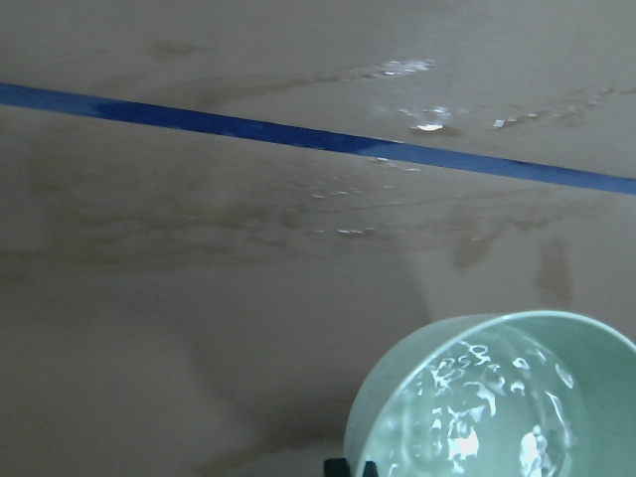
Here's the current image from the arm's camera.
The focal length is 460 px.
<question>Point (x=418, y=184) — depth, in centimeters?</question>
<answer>24.9 cm</answer>
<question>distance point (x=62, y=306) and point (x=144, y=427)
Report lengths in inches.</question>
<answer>2.6 in</answer>
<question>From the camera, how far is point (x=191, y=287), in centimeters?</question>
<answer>21.9 cm</answer>
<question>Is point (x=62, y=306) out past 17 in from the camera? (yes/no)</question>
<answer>no</answer>
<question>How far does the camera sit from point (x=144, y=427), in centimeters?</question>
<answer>21.1 cm</answer>
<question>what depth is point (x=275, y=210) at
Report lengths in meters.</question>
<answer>0.230 m</answer>
